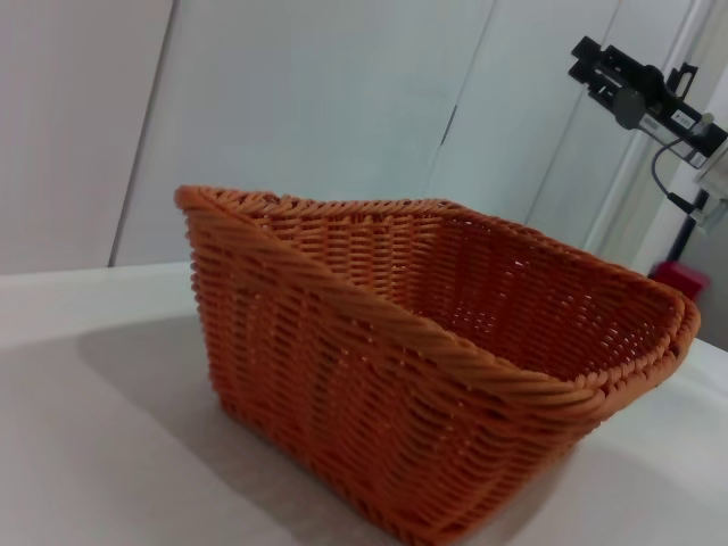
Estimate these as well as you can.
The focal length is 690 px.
Prompt: How far does the spot at (697, 523) lie from the point of view of this shot?
Response: 0.462 m

Prompt: How far from the camera would you say the spot at (544, 340) is?
Response: 0.537 m

Prompt: Of the spot at (85, 395) and the spot at (719, 270), is the latter farther from the camera? Yes or no?
Response: Yes

Prompt: Find the depth of the spot at (223, 423).
Response: 0.393 m

Prompt: Please estimate how far the spot at (697, 523) lies from the spot at (171, 390).
Response: 0.352 m

